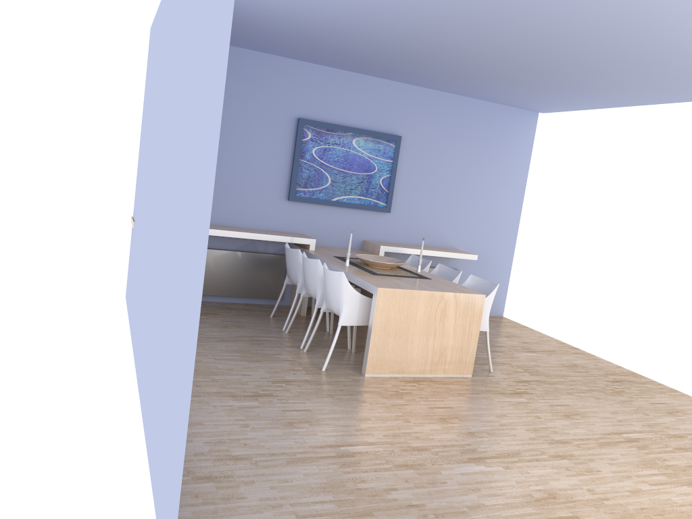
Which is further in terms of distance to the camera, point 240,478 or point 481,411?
point 481,411

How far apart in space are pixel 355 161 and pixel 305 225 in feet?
3.01

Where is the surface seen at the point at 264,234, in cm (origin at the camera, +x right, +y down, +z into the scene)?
(-84, -26, 617)

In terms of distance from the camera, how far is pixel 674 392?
5489 millimetres

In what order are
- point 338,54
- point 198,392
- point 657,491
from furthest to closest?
point 338,54, point 198,392, point 657,491

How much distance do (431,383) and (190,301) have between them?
306 centimetres

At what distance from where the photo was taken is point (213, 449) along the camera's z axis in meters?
3.17

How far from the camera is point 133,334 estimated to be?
4.65 m

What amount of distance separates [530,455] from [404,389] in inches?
44.6

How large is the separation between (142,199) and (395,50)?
8.35 ft

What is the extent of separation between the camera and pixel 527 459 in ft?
11.8

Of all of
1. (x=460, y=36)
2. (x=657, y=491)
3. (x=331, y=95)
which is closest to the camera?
(x=657, y=491)

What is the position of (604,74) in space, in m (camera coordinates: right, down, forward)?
(2.22, -1.59, 5.16)

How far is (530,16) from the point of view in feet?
12.7

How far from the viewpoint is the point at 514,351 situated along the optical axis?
6190 millimetres

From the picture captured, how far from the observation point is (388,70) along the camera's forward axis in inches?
249

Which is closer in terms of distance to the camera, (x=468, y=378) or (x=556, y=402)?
(x=556, y=402)

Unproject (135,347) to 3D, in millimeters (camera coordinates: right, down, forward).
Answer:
(-1526, 639, 4344)

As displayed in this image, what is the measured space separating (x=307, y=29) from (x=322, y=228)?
242cm

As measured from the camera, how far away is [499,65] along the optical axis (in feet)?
17.6

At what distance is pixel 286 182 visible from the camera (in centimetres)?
662

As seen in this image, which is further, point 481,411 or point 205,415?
point 481,411

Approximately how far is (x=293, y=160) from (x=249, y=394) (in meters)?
3.24
